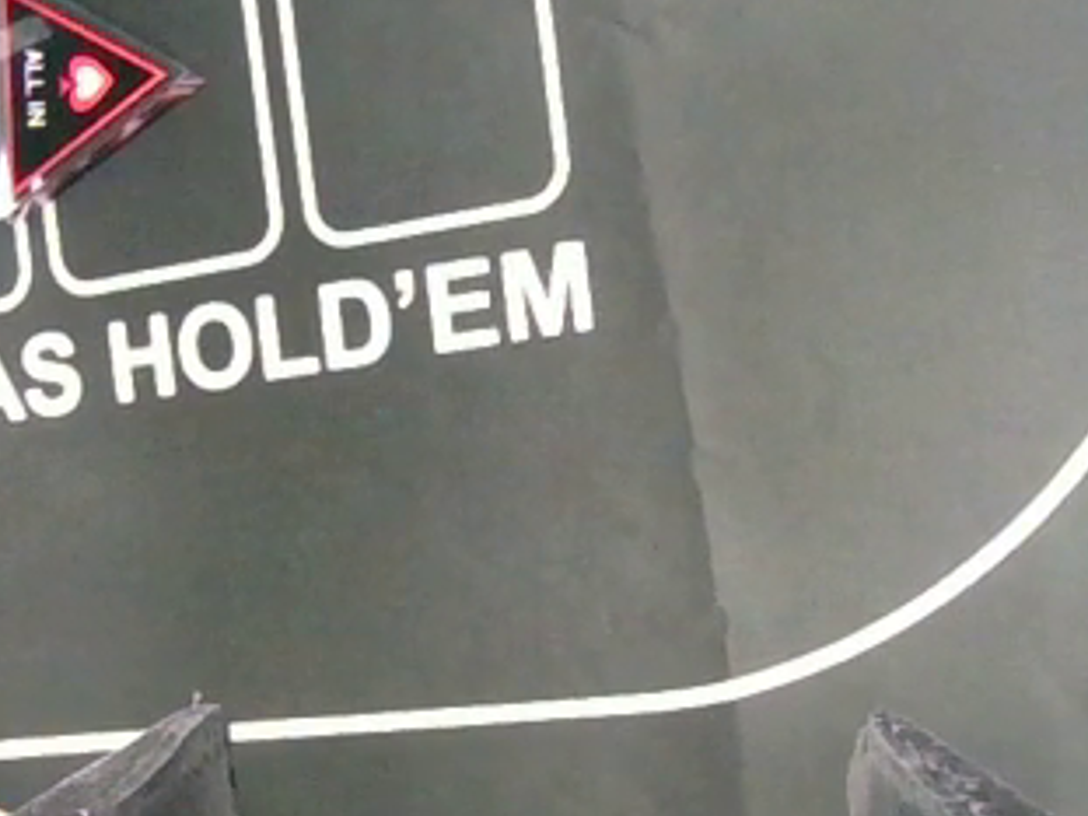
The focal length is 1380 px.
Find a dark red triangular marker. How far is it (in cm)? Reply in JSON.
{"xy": [82, 92], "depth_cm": 36.8}
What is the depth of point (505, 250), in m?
0.34
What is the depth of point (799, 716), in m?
0.33
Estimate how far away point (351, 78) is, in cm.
35.2
